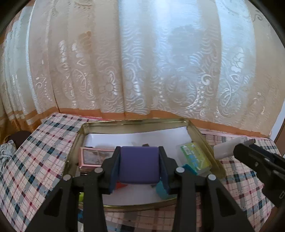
* **depth order the green packet at (195,159) vs the pink box at (94,158) - farther:** the green packet
* **which farther the purple block at (139,164) or pixel (159,68):** pixel (159,68)
* **viewer distance to the gold tin tray at (135,123):** 28.3 centimetres
* **depth reading for pixel (193,75):** 23.7 centimetres
